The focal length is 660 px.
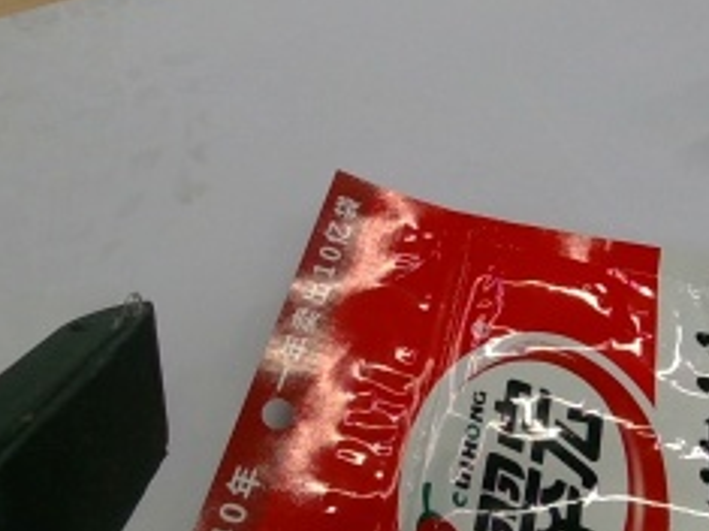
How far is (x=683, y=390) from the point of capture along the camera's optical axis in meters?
0.166

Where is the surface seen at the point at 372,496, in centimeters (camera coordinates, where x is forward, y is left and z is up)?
(15.5, -0.4, -5.5)

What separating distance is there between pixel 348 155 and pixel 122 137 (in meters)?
0.095

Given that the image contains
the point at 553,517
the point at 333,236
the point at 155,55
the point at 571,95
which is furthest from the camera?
the point at 155,55

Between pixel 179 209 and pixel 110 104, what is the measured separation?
0.080m

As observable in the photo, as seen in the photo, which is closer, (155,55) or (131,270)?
(131,270)

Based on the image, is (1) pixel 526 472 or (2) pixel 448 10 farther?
(2) pixel 448 10

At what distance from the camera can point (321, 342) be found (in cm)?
17.7

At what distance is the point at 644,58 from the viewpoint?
0.276m

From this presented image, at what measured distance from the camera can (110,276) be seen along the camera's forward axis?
0.727ft

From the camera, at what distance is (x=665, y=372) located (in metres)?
0.170

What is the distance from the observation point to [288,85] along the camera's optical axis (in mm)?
286

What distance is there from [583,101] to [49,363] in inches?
9.29

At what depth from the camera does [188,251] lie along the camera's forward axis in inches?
8.87

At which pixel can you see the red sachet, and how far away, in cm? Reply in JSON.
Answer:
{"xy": [502, 457], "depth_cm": 16.0}

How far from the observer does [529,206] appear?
224 millimetres

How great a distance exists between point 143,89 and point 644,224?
21.4 centimetres

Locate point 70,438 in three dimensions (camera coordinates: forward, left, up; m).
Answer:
(0.072, 0.031, -0.019)
